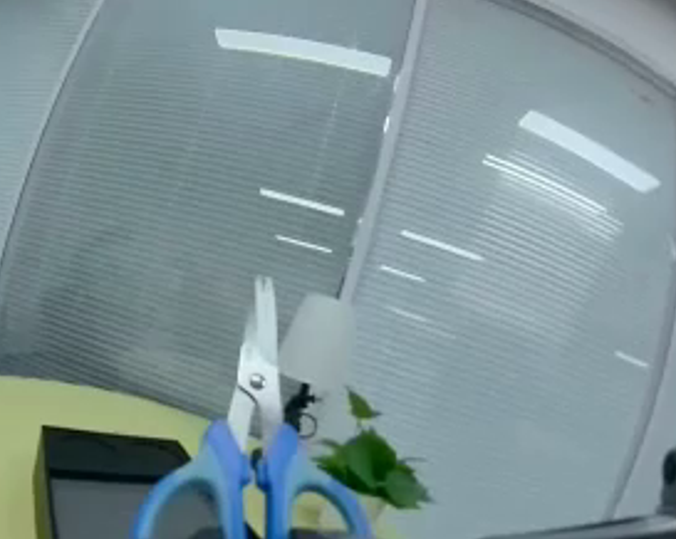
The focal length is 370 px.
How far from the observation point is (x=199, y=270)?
0.991 metres

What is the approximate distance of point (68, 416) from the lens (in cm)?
55.3

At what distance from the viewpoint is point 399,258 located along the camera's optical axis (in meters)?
1.049

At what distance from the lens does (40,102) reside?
3.370 feet

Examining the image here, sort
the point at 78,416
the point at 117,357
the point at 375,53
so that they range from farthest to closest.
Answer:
1. the point at 375,53
2. the point at 117,357
3. the point at 78,416

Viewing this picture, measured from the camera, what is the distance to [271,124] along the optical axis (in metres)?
1.086

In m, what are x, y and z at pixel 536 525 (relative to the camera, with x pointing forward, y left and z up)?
(0.973, -0.661, -0.749)

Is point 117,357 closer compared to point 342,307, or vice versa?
point 342,307

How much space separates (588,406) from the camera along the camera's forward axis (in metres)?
1.050

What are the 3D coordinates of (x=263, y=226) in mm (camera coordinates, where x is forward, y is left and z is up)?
(1031, 202, 124)

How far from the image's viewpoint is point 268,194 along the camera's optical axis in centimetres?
104.9

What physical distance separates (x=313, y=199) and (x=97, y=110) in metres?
0.773

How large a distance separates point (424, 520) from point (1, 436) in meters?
1.071

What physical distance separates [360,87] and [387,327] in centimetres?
71.7

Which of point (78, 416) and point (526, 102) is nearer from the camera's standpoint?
point (78, 416)

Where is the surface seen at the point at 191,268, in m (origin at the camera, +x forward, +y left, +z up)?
(0.990, 0.402, 0.012)

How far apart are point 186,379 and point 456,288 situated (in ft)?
2.594

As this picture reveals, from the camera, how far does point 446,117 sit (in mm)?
1140

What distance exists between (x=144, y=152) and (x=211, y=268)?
0.433 metres

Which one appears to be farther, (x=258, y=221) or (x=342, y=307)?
(x=258, y=221)

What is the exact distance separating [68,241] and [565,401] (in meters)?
1.588

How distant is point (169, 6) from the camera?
113.7 cm

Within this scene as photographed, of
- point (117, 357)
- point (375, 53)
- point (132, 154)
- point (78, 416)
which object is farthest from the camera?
point (375, 53)
